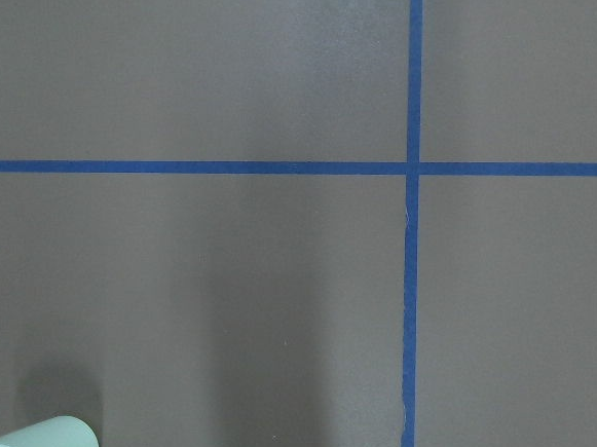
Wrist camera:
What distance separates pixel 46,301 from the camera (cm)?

40.3 centimetres

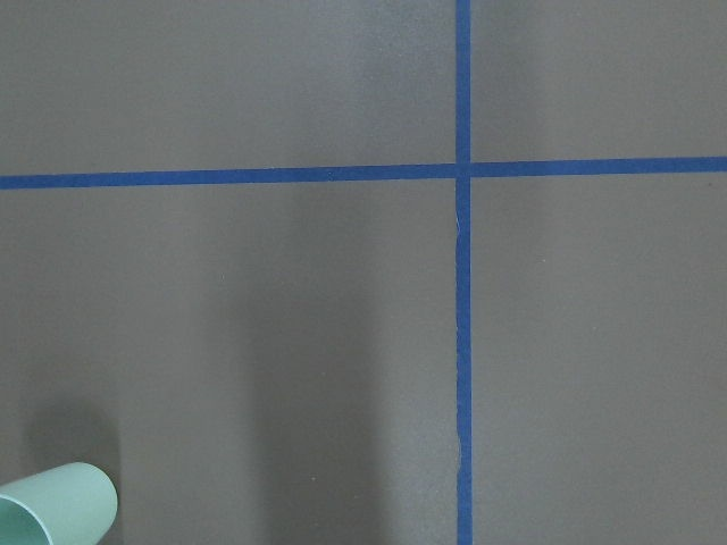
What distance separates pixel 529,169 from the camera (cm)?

35.9 centimetres

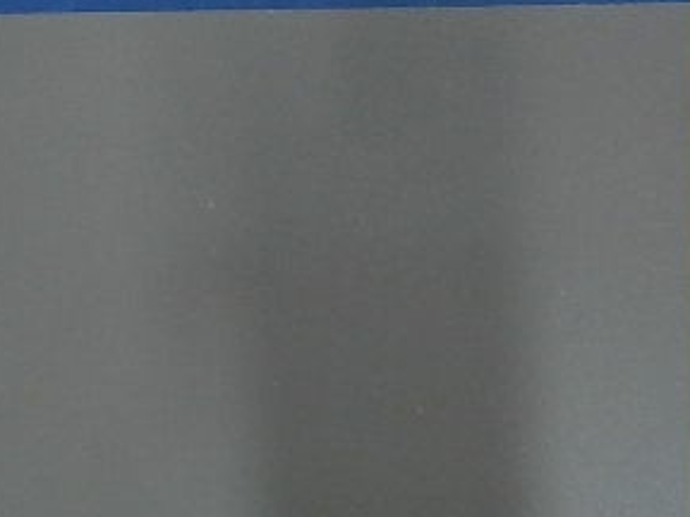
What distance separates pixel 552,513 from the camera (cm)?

37.1 centimetres

